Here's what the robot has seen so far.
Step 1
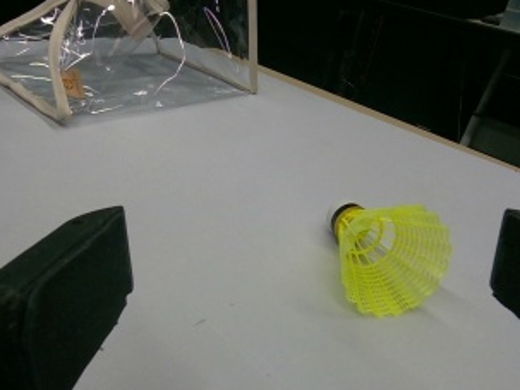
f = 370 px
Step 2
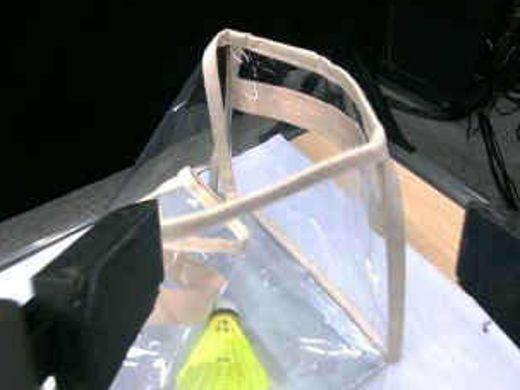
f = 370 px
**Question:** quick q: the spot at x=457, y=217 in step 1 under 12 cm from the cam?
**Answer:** No.

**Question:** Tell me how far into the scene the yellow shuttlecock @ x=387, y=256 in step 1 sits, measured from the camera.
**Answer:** Looks like 23.1 cm.

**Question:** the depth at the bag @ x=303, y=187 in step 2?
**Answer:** I'd say 15.6 cm.

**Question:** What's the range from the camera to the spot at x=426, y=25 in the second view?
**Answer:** The depth is 136.1 cm.

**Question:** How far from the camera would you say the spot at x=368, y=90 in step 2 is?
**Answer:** I'd estimate 139.1 cm.

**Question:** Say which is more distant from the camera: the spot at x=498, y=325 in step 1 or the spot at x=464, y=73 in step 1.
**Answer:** the spot at x=464, y=73 in step 1

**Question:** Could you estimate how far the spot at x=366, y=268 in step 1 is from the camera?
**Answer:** Around 22.9 cm.

